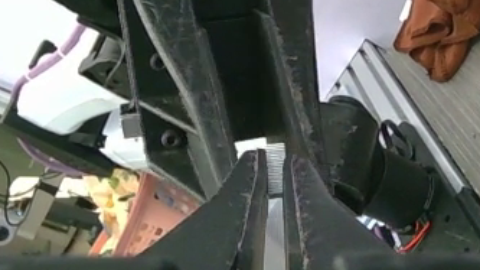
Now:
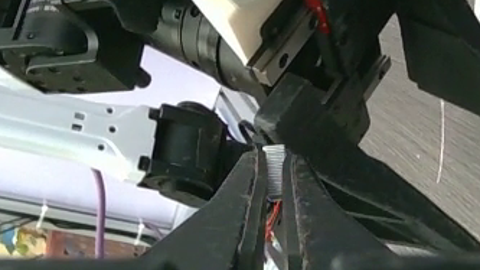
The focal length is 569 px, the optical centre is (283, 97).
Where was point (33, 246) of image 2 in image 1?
[125, 182]
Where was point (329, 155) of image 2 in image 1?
moved
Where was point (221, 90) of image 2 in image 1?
[350, 69]
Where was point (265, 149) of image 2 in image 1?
moved
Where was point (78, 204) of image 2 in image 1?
hidden
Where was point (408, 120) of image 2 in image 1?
out of view
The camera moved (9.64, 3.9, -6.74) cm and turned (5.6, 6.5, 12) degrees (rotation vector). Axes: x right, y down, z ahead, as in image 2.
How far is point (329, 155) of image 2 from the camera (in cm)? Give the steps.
In image 1: it moved, so can't triangulate
Depth by eye: about 20.5 cm
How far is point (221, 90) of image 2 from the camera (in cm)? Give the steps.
In image 1: (350, 69)
Lens distortion: small
Without the rotation = (350, 69) rotated by (-5.6, -6.5, -12) degrees = (284, 118)
Disparity in x = 284 - 221 = 63 px
Pixels from centre = 284 - 283 = 1 px
Depth = (focal length * move right - pixels from centre * move ahead) / disparity = (569 * 9.64 - 1 * (-6.74)) / 63 = (5485.16 - (-6.74)) / 63 = 5491.9 / 63 = 87.2 cm
